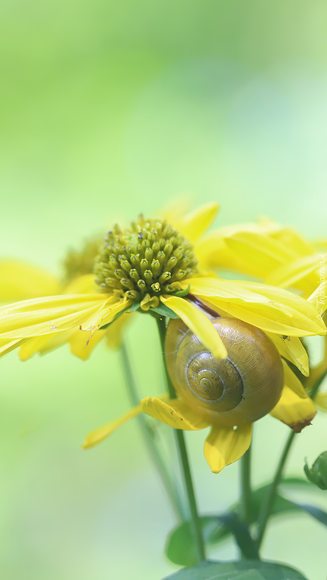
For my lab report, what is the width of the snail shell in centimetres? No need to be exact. 2 centimetres
